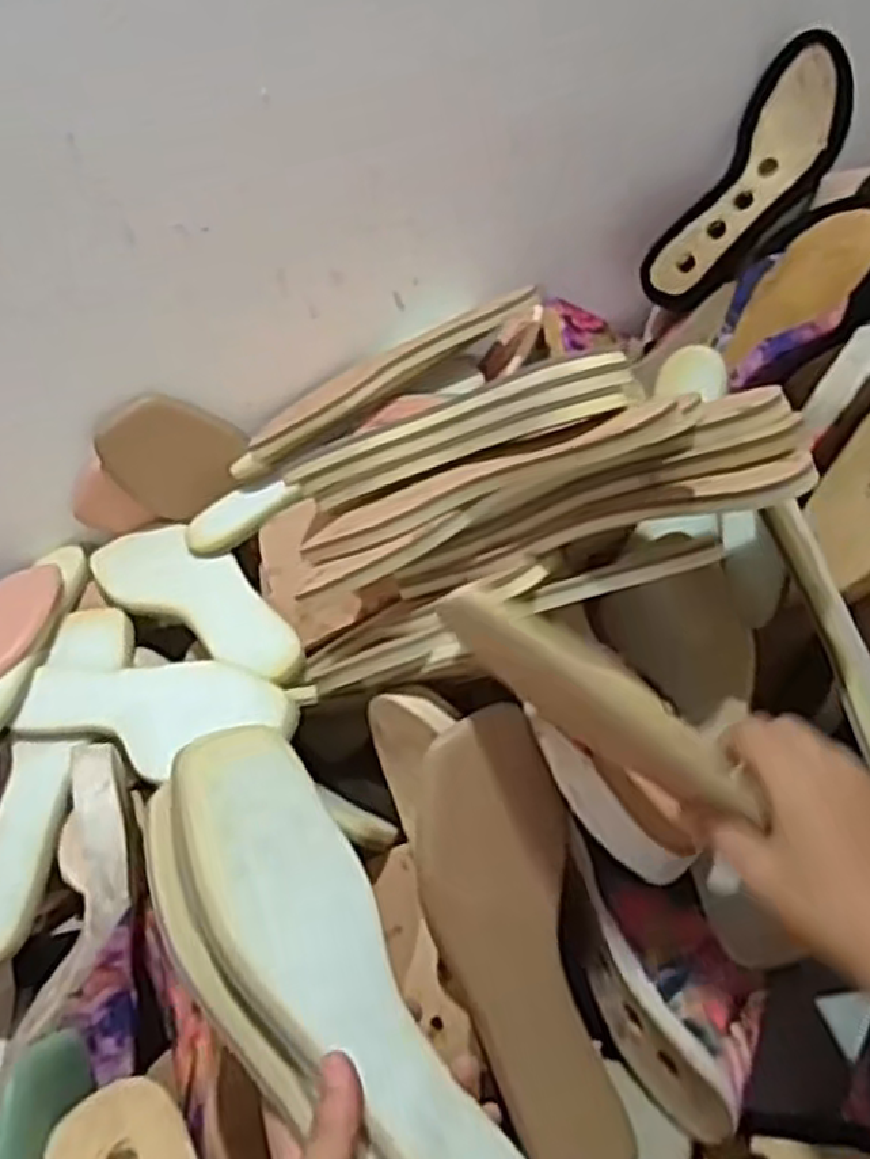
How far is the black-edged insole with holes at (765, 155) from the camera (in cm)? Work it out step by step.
Edge pixels: (837, 36), (660, 310)
True size ≈ 26.4 cm
Size in pixels = √((837 − 660)² + (310 − 36)²) = 326 px
Focal length ≈ 1040 px
Distance = focal length × true size / size in pixels = 1040 × 26.4 / 326 = 84.2 cm
